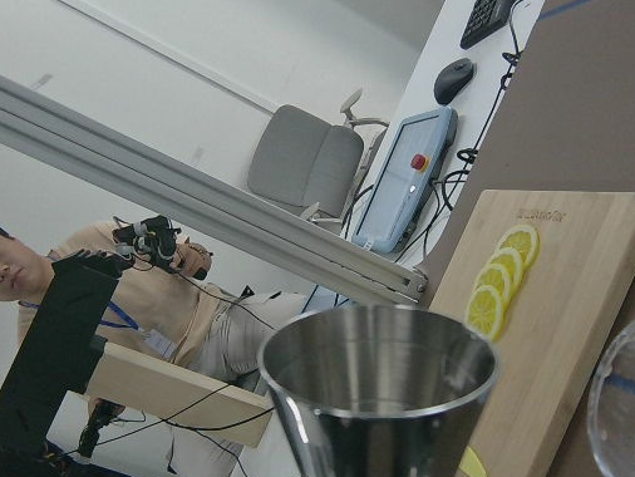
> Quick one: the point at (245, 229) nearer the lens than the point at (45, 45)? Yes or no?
yes
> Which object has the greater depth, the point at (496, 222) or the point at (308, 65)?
The point at (308, 65) is further.
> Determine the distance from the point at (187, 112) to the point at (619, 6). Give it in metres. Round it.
Around 2.1 m, point to point.
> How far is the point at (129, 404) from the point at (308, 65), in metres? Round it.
roughly 1.9 m
